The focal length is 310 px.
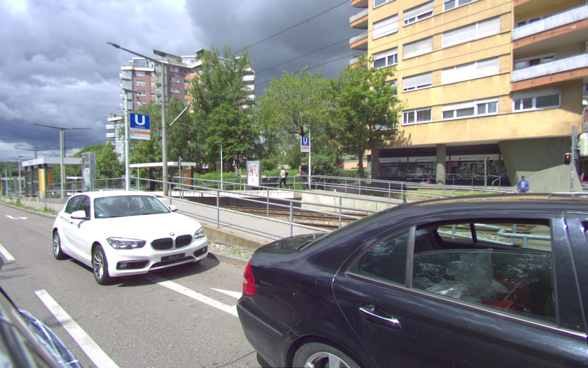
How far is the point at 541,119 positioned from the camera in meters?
20.0

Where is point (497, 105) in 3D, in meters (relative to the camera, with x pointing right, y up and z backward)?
(14.86, 5.36, -21.81)

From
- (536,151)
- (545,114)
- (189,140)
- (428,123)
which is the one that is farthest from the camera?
(189,140)

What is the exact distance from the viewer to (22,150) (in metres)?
60.4

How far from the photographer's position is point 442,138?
24.3m

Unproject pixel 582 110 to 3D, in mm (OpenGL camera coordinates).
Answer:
(17905, 4276, -18639)

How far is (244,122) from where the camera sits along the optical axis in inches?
1993

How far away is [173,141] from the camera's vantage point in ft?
180

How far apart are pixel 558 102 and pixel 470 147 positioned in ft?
22.6

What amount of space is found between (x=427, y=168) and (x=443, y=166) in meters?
3.86

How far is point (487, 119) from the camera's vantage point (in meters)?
22.1

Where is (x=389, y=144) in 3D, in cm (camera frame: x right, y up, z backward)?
(790, 297, -2425)

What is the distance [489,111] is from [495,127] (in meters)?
1.38

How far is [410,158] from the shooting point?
29.6 metres

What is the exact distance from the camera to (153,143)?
185 ft

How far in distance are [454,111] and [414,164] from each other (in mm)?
6998

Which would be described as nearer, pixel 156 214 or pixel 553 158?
pixel 156 214

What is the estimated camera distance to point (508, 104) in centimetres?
2126

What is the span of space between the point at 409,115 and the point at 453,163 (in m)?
5.86

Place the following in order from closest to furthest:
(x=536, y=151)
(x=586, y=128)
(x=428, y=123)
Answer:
(x=586, y=128), (x=536, y=151), (x=428, y=123)

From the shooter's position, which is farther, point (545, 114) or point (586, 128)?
point (545, 114)

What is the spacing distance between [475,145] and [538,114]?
629cm

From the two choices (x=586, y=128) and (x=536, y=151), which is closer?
(x=586, y=128)
